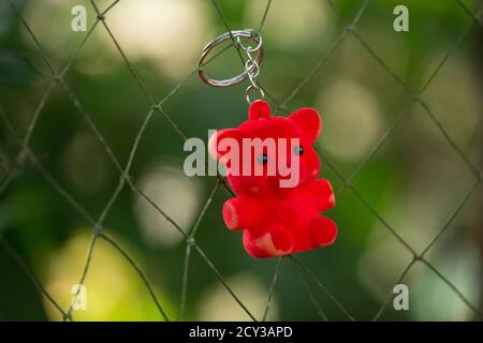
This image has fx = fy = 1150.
Operator: Which item takes up more length in the real world, the silver key ring @ 219,41 or the red gummy bear keychain @ 273,169?
Robot: red gummy bear keychain
Operator: Along the viewing direction, how far away is the red gummy bear keychain @ 273,169, in centimeters?
Robot: 38.7
Operator: What's the depth of the silver key ring @ 219,41 in this frame, in centimeters?
Robot: 40.5
